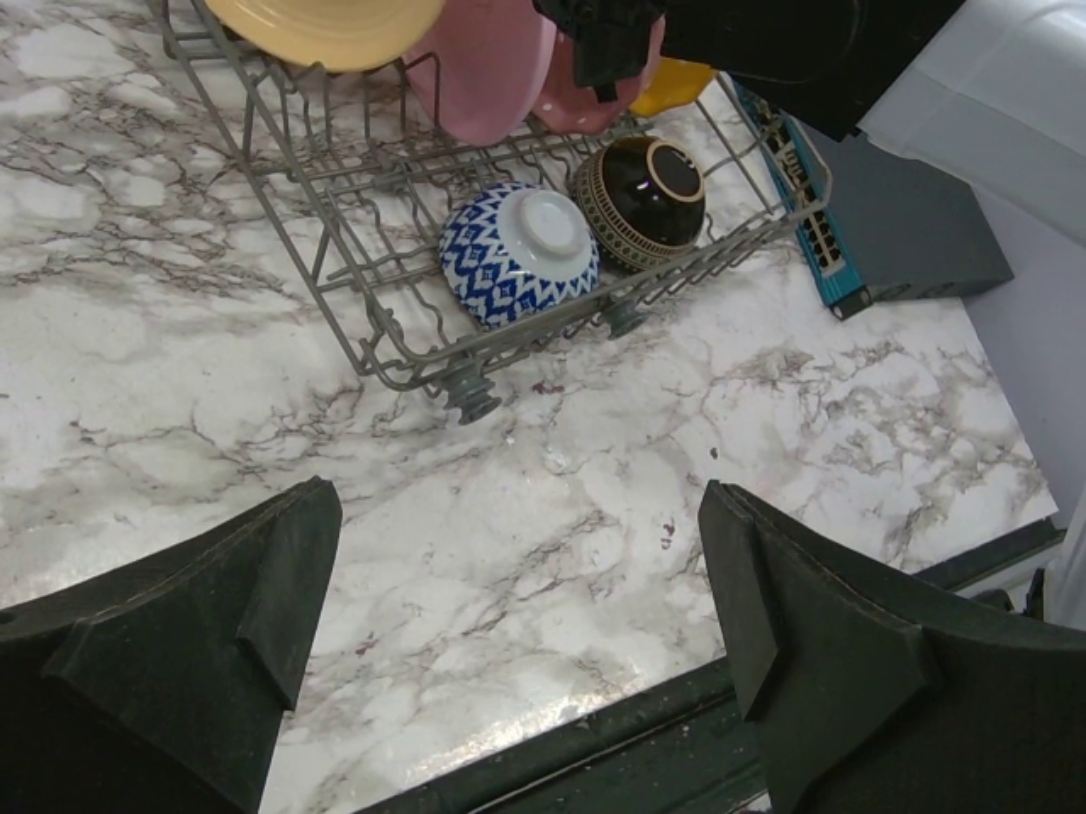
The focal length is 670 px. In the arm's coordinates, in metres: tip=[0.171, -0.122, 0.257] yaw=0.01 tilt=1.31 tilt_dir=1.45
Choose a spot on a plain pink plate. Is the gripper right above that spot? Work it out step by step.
Plain pink plate: at (492, 46)
Where the gripper would land: (331, 617)
Gap right in the picture: about 0.042 m
Gap up in the picture: about 0.345 m
Picture right, in the arm's axes = (cos(yaw), sin(yaw)) = (cos(0.01), sin(0.01)) = (1.000, 0.010)
Picture up, in the arm's axes = (-sin(yaw), cos(yaw)) = (-0.010, 1.000)
Move = gap right * picture right + gap up * picture up = 0.042 * (1.000, 0.010) + 0.345 * (-0.010, 1.000) = (0.039, 0.345) m
Target = tip + move = (0.171, -0.122) + (0.039, 0.345) = (0.210, 0.223) m
Length of the move = sqrt(0.039^2 + 0.345^2) = 0.347 m
Lined up (within 0.02 m)? 0.347 >= 0.02, so no
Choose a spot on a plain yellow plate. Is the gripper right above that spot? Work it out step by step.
Plain yellow plate: at (345, 34)
Where the gripper would land: (331, 617)
Gap right in the picture: about -0.046 m, after correcting for the viewing angle (in raw pixels, the point is right of the landing spot)
Gap up in the picture: about 0.347 m
Picture right, in the arm's axes = (cos(yaw), sin(yaw)) = (cos(0.01), sin(0.01)) = (1.000, 0.010)
Picture up, in the arm's axes = (-sin(yaw), cos(yaw)) = (-0.010, 1.000)
Move = gap right * picture right + gap up * picture up = -0.046 * (1.000, 0.010) + 0.347 * (-0.010, 1.000) = (-0.049, 0.347) m
Target = tip + move = (0.171, -0.122) + (-0.049, 0.347) = (0.122, 0.225) m
Length of the move = sqrt((-0.049)^2 + 0.347^2) = 0.350 m
Lined up (within 0.02 m)? 0.350 >= 0.02, so no
